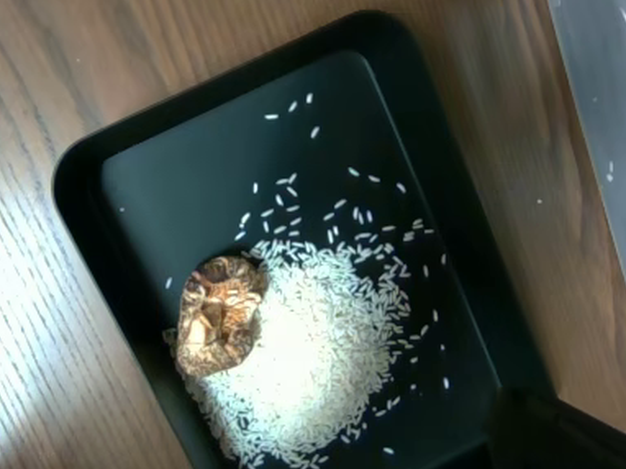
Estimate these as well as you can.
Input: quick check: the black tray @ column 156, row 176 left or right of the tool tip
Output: left
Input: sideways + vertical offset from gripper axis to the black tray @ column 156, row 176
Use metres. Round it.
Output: Go 0.04 m left and 0.03 m down.
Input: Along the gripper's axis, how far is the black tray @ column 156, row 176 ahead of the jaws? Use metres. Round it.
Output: 0.20 m or so.
